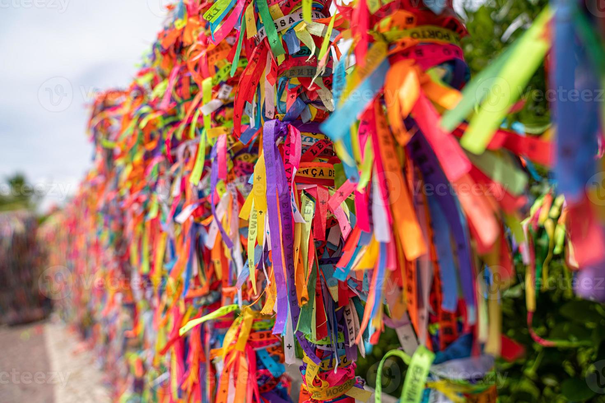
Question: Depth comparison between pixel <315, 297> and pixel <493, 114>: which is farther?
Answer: That would be pixel <315, 297>.

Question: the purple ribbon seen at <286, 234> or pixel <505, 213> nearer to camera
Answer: Pixel <505, 213>, it seems.

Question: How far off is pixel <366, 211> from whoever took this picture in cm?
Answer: That's 38.7 cm.

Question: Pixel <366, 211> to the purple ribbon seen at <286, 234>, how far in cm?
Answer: ~12.4 cm

